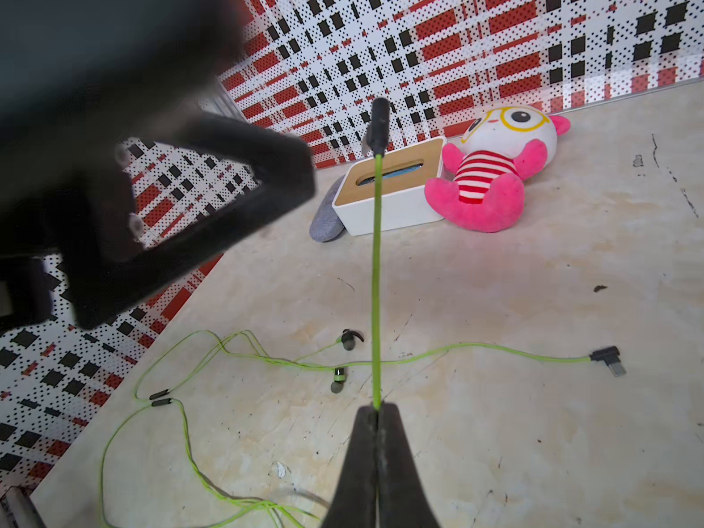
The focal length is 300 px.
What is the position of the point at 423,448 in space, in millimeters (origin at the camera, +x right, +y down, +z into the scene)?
(63, 149, 258)

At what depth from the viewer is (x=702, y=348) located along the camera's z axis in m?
0.205

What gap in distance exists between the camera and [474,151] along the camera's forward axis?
379mm

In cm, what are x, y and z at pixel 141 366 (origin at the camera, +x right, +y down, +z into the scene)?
(-37.4, 17.1, 57.1)

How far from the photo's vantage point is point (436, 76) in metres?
0.552

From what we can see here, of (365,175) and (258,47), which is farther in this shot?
(258,47)

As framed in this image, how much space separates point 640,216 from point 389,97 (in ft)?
1.581

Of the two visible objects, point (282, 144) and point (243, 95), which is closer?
point (282, 144)

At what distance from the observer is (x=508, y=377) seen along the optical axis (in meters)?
0.259

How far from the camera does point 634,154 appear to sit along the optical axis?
345mm

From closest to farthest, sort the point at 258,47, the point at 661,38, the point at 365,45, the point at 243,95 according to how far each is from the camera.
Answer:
1. the point at 661,38
2. the point at 365,45
3. the point at 258,47
4. the point at 243,95

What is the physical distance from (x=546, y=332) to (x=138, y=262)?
305 millimetres

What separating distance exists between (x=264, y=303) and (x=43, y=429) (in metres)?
0.415

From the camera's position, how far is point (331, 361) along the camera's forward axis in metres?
0.368

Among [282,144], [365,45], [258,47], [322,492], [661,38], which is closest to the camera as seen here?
[282,144]

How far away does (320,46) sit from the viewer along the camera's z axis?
0.596 metres

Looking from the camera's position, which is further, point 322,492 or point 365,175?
point 365,175

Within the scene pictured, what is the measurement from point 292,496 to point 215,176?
0.701m

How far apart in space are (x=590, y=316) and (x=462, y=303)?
11.7 centimetres

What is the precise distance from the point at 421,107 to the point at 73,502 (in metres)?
0.804

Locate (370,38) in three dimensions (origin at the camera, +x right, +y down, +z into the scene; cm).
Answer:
(3.6, -38.8, 54.9)

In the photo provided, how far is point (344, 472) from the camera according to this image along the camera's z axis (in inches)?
2.68

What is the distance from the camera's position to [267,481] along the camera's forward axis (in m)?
0.310
